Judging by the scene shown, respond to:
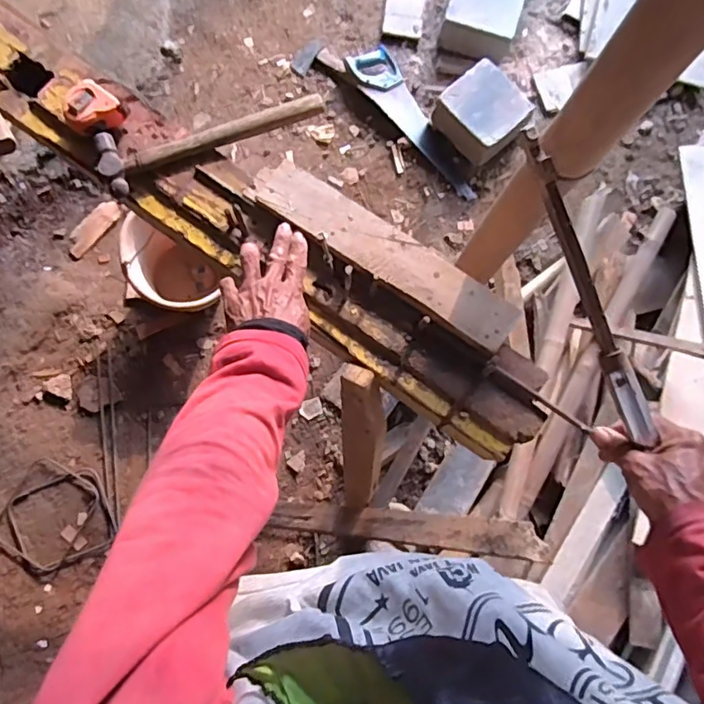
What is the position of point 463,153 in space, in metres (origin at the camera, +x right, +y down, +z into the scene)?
(0.323, -0.582, 1.690)

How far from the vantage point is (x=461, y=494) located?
54.04 inches

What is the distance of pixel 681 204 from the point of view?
1649 mm

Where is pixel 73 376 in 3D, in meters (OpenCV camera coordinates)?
(-0.759, 0.068, 1.414)

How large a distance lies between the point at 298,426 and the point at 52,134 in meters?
0.94

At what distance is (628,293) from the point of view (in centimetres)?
150.4

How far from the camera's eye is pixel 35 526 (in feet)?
4.26

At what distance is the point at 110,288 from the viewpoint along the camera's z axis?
4.902 feet

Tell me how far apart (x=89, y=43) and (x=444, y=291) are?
1.56m

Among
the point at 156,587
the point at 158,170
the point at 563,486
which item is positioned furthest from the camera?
the point at 563,486

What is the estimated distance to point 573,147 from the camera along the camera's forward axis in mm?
541

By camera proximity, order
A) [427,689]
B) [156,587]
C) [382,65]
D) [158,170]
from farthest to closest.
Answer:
[382,65] → [158,170] → [156,587] → [427,689]

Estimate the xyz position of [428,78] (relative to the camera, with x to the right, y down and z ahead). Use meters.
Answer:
(0.234, -0.858, 1.806)

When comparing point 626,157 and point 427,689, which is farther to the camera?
point 626,157

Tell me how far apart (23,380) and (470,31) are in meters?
1.67

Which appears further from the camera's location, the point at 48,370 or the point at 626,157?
the point at 626,157

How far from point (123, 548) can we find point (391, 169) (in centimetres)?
156.8

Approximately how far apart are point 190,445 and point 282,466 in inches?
42.82

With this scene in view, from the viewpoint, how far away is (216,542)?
29.7 cm

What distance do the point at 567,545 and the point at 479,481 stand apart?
23.6cm

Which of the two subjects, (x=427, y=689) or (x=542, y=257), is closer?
(x=427, y=689)

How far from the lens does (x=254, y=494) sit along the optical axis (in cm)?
37.0

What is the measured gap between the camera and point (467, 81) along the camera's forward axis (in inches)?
65.61
